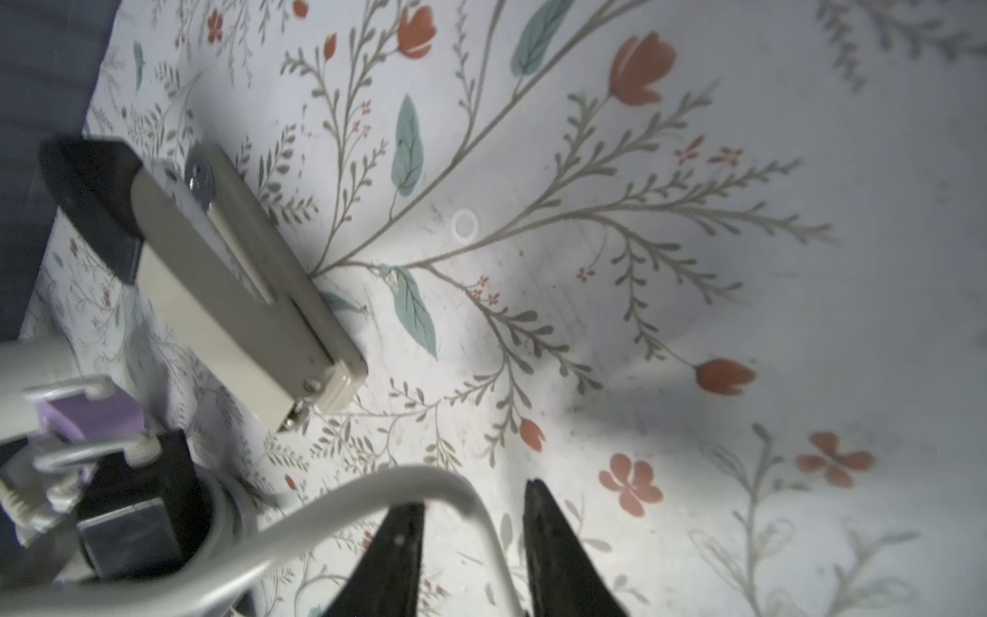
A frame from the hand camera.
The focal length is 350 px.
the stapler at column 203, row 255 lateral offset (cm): left by 11.0
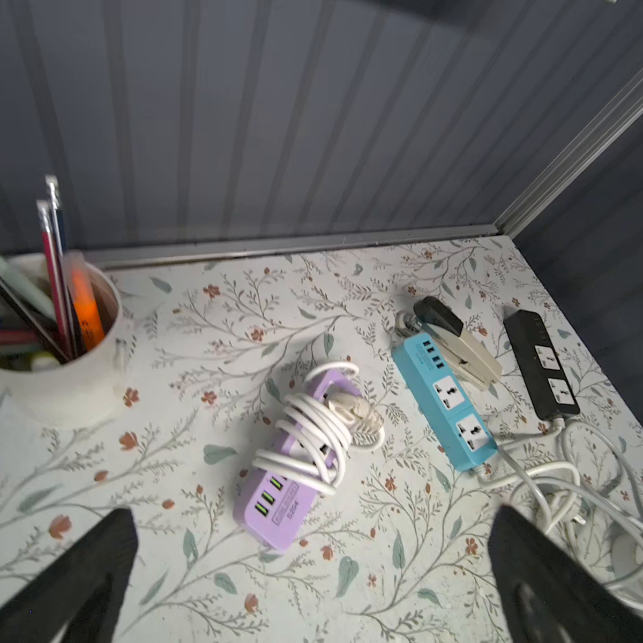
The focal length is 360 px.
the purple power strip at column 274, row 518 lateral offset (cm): left by 3.0
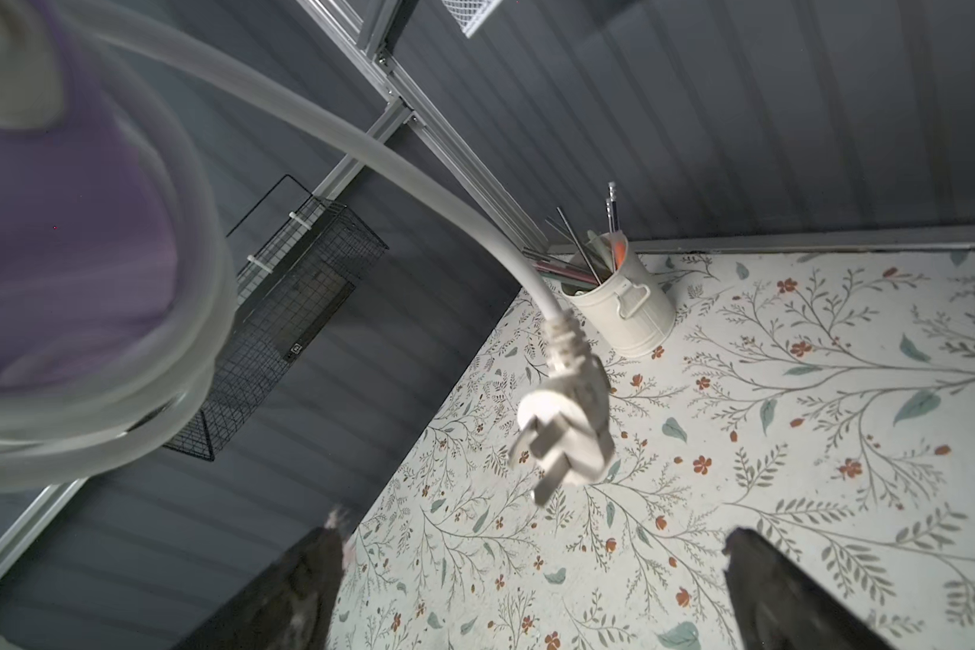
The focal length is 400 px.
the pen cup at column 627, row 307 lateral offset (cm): right by 9.5
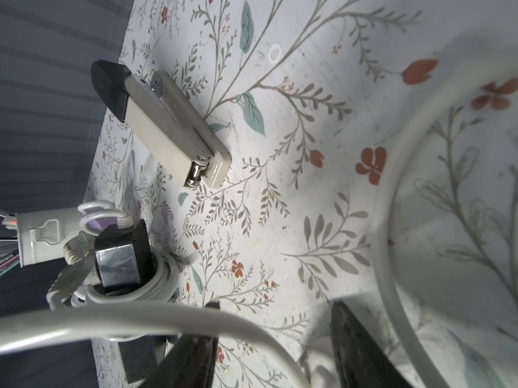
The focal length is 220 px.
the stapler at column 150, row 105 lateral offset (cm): left by 10.2
